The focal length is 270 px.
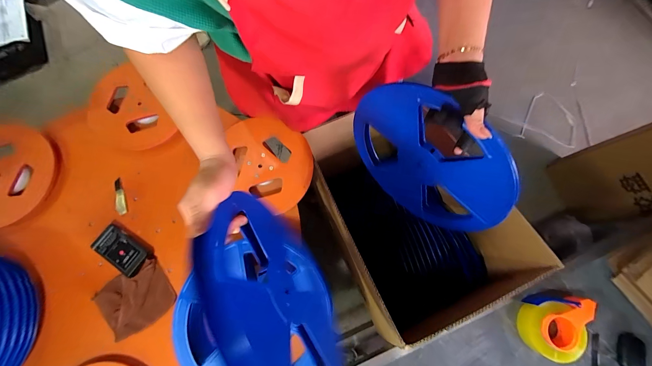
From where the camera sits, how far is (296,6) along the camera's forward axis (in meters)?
0.251

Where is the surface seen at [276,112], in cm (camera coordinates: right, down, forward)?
(-10.6, -15.2, 59.0)

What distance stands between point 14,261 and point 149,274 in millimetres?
297

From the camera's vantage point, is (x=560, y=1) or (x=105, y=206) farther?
(x=560, y=1)

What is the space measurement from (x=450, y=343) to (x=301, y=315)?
20.22 inches

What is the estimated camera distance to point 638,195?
2.951 feet

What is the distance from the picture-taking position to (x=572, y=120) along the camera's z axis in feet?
4.389

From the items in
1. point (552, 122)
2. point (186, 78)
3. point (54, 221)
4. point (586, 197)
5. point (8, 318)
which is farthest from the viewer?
point (552, 122)

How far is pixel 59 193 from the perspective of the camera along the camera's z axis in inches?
28.64

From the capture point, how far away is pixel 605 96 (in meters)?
1.594

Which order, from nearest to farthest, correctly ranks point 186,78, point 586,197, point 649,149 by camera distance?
point 186,78
point 649,149
point 586,197

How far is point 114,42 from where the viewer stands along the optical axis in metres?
0.291

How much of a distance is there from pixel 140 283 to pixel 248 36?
0.665 meters

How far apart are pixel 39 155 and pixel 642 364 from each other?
1.610 m

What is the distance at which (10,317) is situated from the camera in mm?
582

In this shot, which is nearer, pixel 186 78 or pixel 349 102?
pixel 186 78

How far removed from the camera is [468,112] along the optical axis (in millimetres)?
356

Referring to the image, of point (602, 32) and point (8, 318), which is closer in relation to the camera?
point (8, 318)

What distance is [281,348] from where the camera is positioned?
32.5cm

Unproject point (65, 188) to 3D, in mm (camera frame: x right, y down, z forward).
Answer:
(-699, 16, 734)

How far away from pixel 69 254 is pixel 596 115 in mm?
2505

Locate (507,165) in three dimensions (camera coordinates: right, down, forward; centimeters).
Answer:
(25.8, -2.5, 38.9)

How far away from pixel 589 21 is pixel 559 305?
169.7 centimetres
